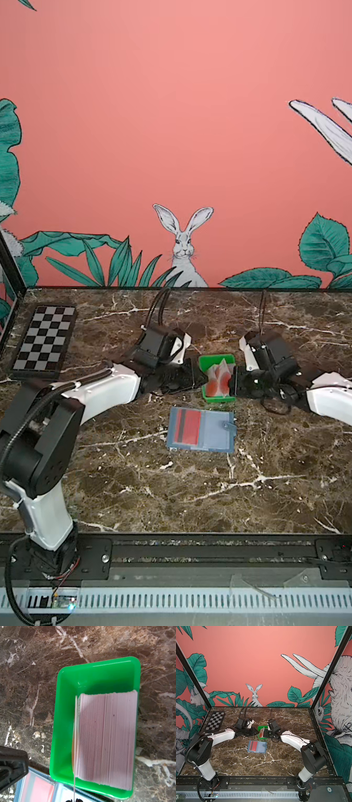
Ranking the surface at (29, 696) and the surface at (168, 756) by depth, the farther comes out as the surface at (29, 696).
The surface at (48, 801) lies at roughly 0.19 meters from the camera.
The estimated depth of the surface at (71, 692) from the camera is 0.19 meters.
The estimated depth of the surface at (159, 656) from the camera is 0.18 meters.
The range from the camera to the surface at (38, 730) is 0.23 meters.
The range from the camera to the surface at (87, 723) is 0.15 meters.
